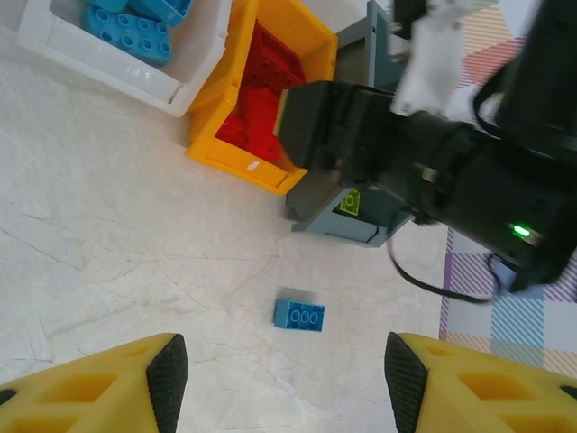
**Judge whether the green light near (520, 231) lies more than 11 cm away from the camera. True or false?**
True.

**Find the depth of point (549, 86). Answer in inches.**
About 5.6 in.

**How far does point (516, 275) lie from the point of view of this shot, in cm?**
About 17.8 cm.

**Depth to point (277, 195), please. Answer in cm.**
About 38.2 cm.

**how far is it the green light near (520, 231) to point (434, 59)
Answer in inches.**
About 4.4 in.

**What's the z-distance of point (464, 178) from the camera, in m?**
About 0.183 m.

